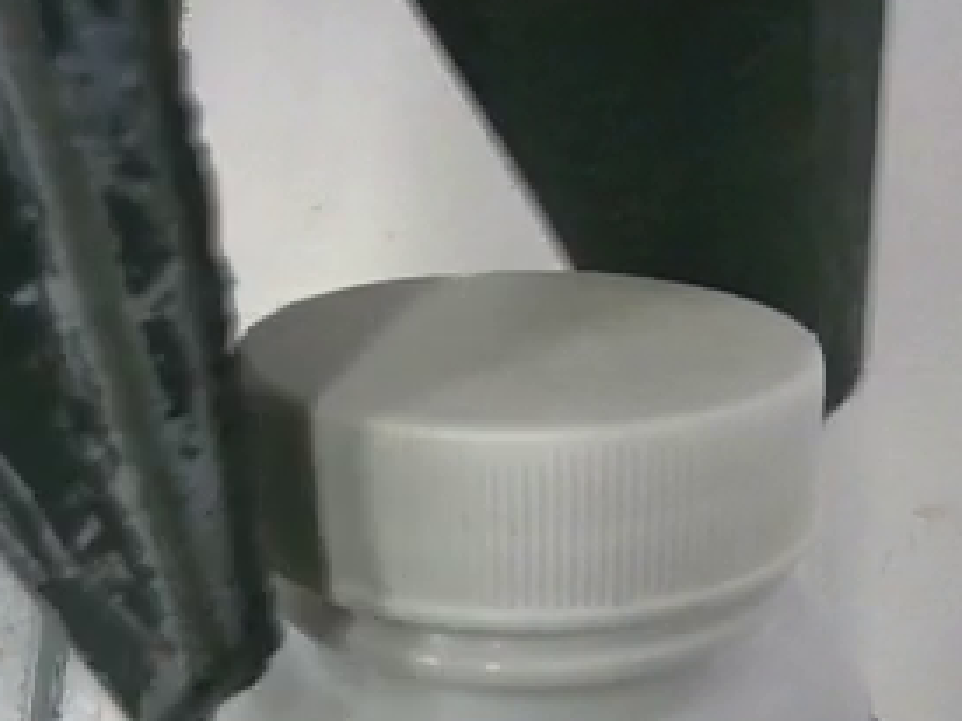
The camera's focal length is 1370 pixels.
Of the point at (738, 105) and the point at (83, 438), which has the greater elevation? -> It's the point at (83, 438).
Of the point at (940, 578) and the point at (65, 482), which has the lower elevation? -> The point at (940, 578) is lower.
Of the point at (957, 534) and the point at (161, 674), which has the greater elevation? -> It's the point at (161, 674).
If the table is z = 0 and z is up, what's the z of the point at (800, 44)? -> Its height is 0.208 meters.
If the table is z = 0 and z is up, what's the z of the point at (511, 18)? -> Its height is 0.198 meters.
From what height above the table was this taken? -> It's 0.292 meters up.
